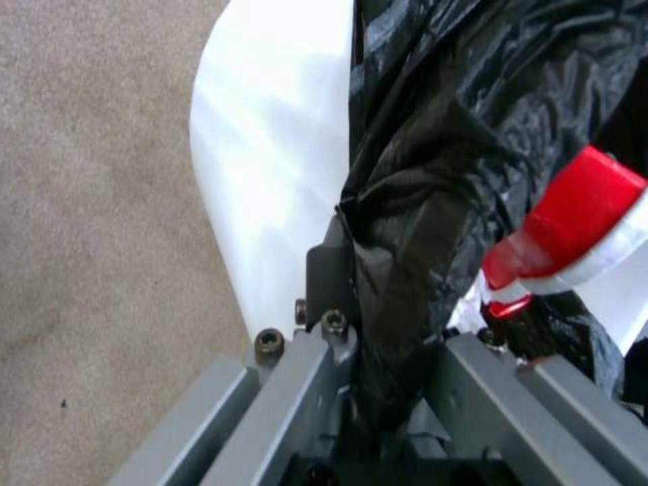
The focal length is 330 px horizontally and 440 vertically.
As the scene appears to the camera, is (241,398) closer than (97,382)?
Yes

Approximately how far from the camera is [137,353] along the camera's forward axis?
17.09 inches

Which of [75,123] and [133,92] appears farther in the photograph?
[133,92]

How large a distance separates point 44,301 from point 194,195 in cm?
21.8

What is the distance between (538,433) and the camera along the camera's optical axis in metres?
0.06

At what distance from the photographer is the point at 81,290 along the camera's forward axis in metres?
0.40

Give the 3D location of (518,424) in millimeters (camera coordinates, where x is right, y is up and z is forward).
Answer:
(38, -27, 64)

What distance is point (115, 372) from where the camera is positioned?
1.354ft

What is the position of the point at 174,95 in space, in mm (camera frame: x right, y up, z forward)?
(-240, 177, 524)

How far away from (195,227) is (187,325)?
11.5 cm

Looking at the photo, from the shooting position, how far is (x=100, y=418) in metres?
0.40

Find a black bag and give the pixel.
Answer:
(439, 135)

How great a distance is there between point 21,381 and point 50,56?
29.8cm

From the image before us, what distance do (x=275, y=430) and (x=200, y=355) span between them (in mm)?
476

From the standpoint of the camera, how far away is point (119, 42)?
47.5 cm

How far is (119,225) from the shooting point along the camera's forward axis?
440 mm

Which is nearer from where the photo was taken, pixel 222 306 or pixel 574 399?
pixel 574 399

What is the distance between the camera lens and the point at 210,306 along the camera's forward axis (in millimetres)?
517
